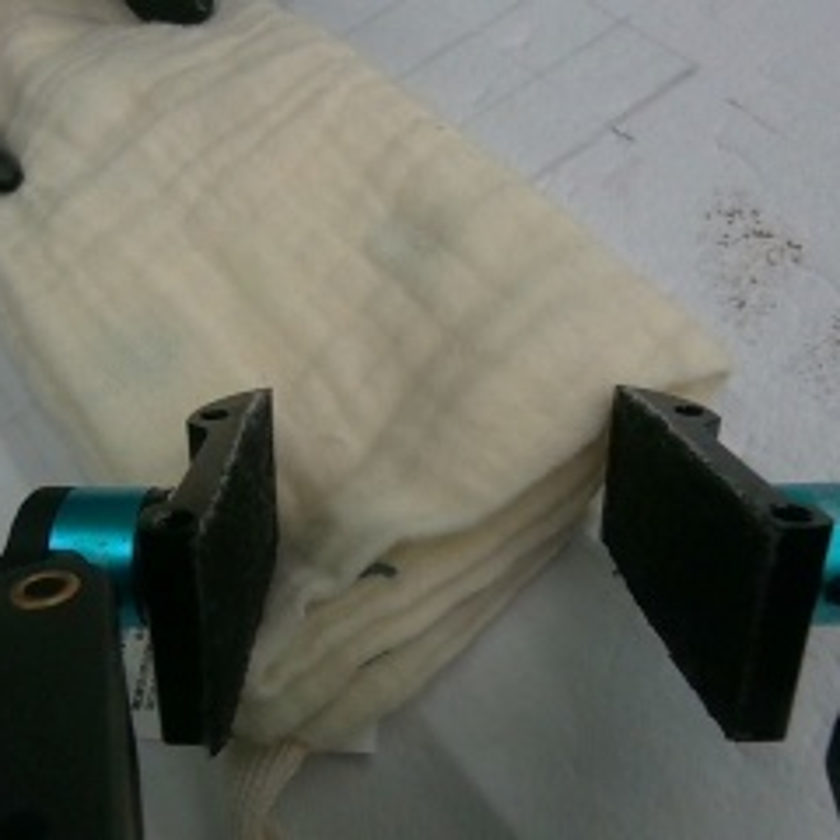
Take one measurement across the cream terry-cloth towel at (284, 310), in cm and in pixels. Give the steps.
True size ~ 7.9 cm
Edges: (64, 419), (532, 189)
Size in pixels = sqrt((532 - 64)**2 + (419 - 189)**2) = 521 px
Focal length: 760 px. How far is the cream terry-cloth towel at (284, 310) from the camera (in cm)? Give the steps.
Depth = focal length * true size / size in pixels = 760 * 7.9 / 521 = 11.5 cm
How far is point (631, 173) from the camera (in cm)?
14.0
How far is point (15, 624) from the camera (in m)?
0.06
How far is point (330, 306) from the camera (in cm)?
11.5
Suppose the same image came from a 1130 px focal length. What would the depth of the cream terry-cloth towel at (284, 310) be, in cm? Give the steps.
Depth = focal length * true size / size in pixels = 1130 * 7.9 / 521 = 17.1 cm
